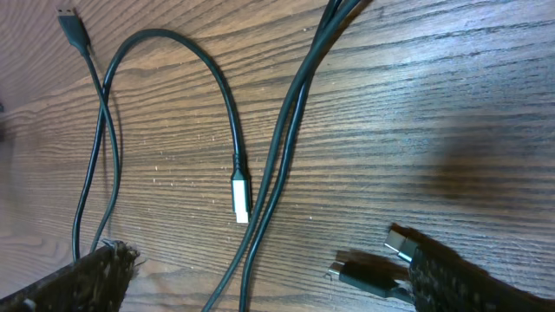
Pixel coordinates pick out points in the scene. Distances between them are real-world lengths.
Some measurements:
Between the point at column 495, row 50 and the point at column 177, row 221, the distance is 8.3 inches.
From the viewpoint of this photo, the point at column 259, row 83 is 6.3 inches away.
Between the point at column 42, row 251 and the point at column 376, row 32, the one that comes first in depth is the point at column 376, row 32.
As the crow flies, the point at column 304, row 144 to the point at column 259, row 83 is 1.7 inches.
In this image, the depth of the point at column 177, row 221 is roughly 8.4 inches.
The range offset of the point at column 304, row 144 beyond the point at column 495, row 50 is 1.8 inches.
